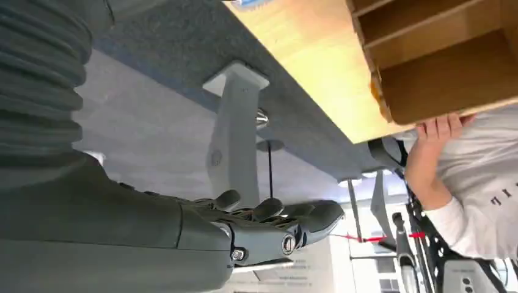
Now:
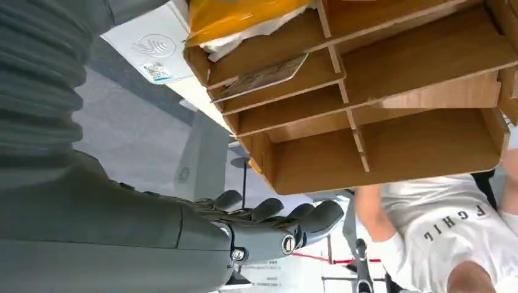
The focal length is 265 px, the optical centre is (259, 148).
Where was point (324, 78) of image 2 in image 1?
out of view
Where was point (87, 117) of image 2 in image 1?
[111, 110]
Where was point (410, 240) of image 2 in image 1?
[471, 206]
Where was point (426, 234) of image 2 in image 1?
[493, 199]
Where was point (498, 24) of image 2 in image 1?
out of view
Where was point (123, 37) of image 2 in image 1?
out of view
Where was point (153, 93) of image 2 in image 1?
[175, 78]
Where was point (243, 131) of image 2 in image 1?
[376, 42]
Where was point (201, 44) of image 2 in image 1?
out of view
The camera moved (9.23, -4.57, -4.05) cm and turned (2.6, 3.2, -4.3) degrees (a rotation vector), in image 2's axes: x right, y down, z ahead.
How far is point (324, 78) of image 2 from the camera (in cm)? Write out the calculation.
Same point in image 1: out of view, so can't triangulate
Depth ≈ 18.4 cm
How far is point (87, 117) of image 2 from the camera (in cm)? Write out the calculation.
Same point in image 1: (111, 110)
Lens distortion: small
Corrected for the turn = (111, 110) rotated by (-2.6, -3.2, 4.3) degrees = (95, 109)
Parallax in x = 95 - 87 = 8 px, too small to triangulate
Depth ≈ 190.0 cm
